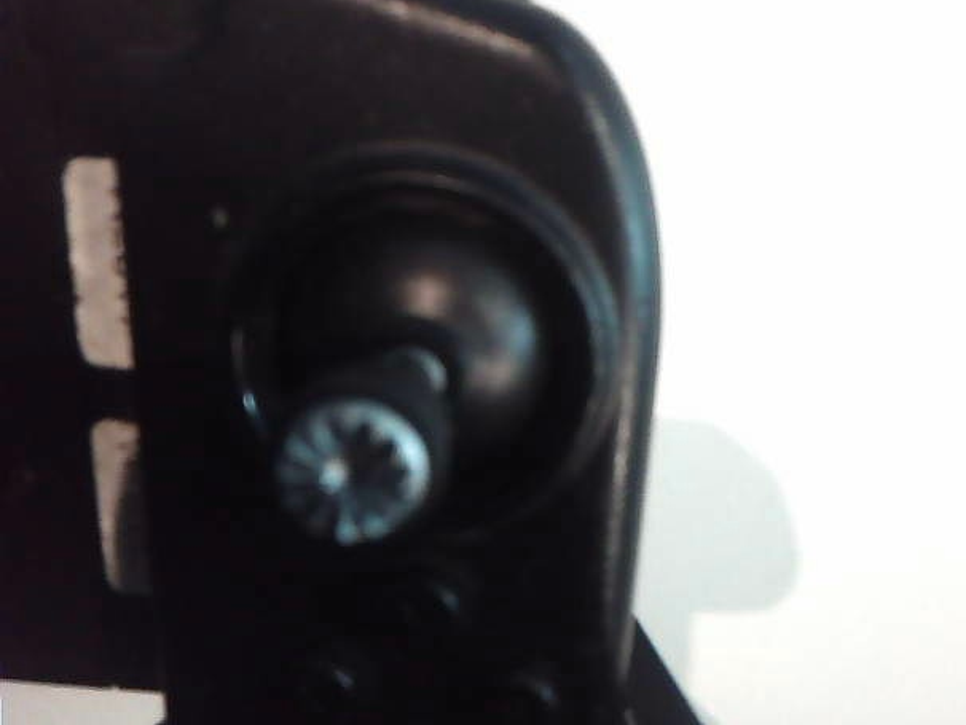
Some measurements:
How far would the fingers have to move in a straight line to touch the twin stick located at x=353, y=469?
4.7 centimetres

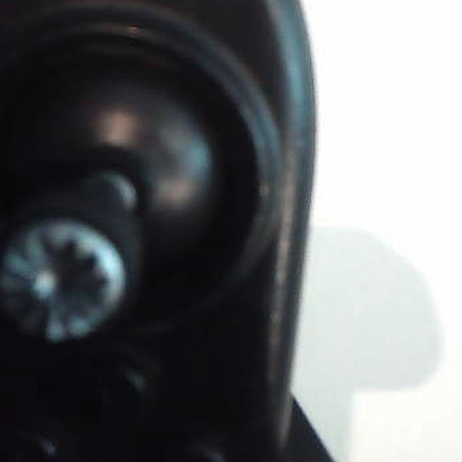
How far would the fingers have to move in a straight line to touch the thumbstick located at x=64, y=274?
4.6 centimetres

